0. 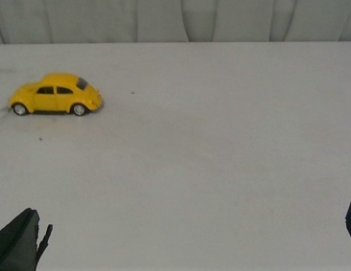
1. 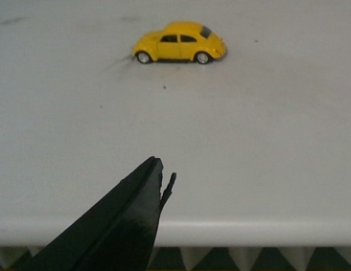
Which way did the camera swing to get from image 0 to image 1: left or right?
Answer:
left
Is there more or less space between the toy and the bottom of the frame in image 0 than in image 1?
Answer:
less
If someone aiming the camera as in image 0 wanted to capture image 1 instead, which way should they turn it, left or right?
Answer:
left
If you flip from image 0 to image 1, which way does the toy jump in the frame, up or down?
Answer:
up
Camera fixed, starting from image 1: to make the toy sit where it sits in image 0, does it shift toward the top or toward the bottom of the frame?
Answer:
toward the bottom
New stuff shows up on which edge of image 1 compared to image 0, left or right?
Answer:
left
